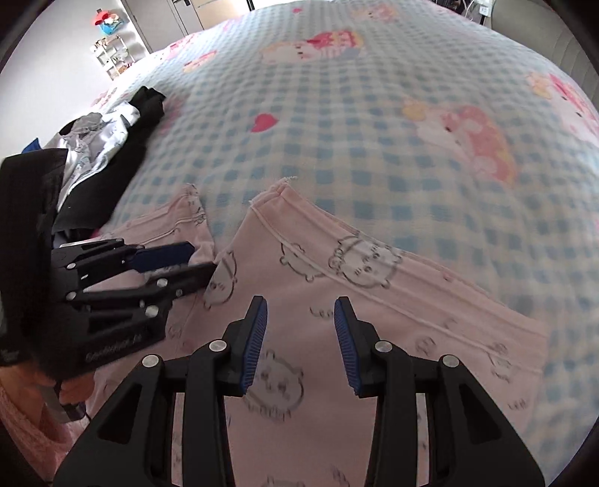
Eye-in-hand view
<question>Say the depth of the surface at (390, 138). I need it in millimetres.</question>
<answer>194 mm</answer>
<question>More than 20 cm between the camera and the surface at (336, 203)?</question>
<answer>nope</answer>
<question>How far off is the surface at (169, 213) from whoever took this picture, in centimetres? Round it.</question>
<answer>20 cm</answer>
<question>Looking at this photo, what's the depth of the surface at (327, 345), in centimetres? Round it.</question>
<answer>12 cm</answer>
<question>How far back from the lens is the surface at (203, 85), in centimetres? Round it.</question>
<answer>35 cm</answer>
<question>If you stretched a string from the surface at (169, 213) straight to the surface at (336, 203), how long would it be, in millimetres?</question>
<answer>161 mm</answer>
